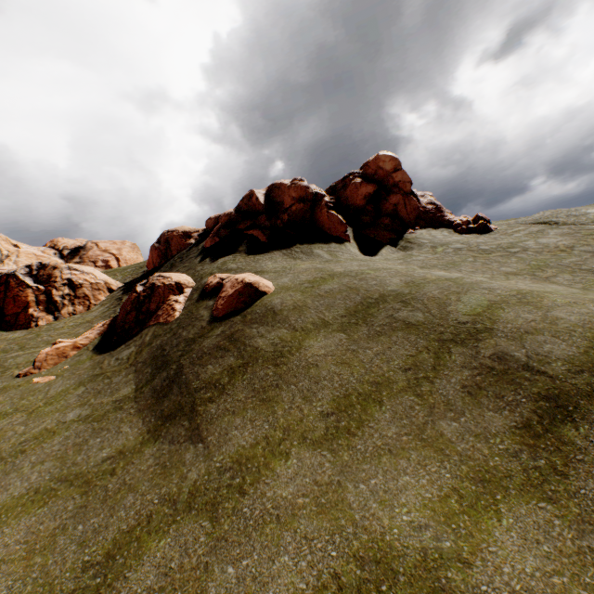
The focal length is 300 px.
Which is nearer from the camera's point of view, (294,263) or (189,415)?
(189,415)

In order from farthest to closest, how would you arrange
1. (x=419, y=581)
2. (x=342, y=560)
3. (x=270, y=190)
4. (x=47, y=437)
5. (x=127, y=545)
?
(x=270, y=190), (x=47, y=437), (x=127, y=545), (x=342, y=560), (x=419, y=581)

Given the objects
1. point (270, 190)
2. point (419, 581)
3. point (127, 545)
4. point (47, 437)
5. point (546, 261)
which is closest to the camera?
point (419, 581)

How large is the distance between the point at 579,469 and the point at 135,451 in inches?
437

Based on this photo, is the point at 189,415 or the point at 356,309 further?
the point at 356,309

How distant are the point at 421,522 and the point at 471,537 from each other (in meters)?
0.85

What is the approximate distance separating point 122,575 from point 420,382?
8.31 metres

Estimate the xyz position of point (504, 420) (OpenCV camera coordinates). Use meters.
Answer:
(5.23, 3.13, 7.49)

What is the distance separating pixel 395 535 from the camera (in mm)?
5555

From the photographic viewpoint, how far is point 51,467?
29.8 ft

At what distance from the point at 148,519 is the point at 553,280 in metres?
19.3

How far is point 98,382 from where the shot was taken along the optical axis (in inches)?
525

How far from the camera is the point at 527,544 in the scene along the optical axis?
5.30 meters

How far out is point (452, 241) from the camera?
922 inches

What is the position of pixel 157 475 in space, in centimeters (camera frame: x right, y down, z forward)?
(-365, 467, 777)

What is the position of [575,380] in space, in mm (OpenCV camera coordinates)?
(7226, 2152, 7695)

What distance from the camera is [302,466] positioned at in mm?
7145

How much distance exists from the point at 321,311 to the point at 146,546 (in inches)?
349

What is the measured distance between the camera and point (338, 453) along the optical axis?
742 cm

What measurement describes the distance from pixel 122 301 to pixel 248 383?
21.1 metres

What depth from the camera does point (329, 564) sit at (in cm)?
533

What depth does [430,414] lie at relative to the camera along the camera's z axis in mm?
8039

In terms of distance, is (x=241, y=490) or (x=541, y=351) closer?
(x=241, y=490)
